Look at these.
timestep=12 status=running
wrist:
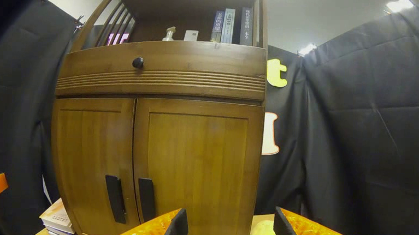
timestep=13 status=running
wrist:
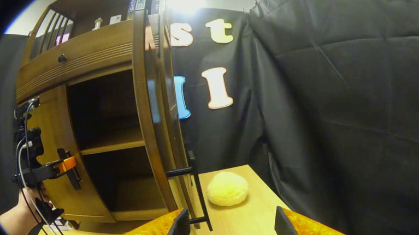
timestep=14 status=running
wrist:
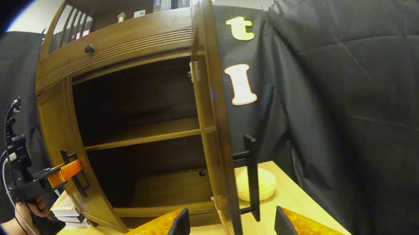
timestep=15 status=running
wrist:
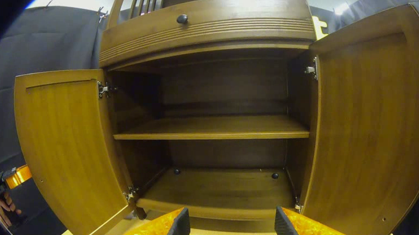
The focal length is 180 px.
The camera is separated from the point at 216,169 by 0.738 m.
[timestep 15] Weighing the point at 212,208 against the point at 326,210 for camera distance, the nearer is the point at 326,210.
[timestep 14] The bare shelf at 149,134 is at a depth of 0.456 m.
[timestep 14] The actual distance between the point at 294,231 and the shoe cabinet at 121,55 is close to 0.483 m.
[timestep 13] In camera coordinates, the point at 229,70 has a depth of 1.182 m.
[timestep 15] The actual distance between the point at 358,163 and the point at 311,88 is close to 0.221 m.
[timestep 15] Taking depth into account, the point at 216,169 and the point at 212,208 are 0.285 m apart.
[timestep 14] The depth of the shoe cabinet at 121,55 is 0.375 m.
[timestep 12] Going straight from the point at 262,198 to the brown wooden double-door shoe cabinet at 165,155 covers 0.940 m.
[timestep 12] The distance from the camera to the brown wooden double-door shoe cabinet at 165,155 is 0.342 m.
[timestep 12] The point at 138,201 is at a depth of 0.330 m.
